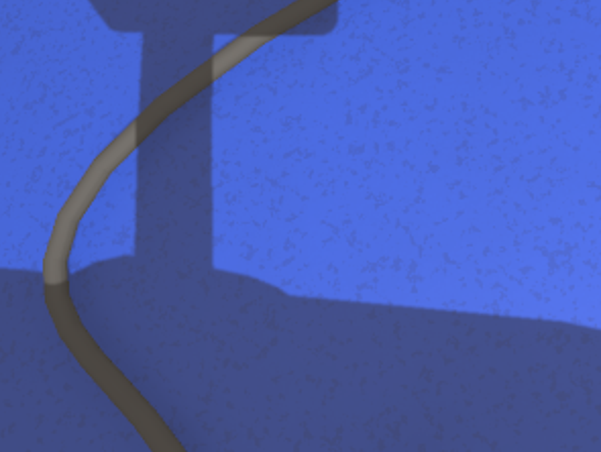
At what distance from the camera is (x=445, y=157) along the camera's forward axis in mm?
145

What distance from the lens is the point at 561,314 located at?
0.129 metres

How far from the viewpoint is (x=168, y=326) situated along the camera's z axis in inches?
5.99

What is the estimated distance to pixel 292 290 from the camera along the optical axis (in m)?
0.146

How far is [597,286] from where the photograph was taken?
5.04 inches

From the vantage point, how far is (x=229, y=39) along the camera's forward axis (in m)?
0.170

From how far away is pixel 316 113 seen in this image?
6.18 inches

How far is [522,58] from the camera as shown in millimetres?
146

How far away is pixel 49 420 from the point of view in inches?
6.05
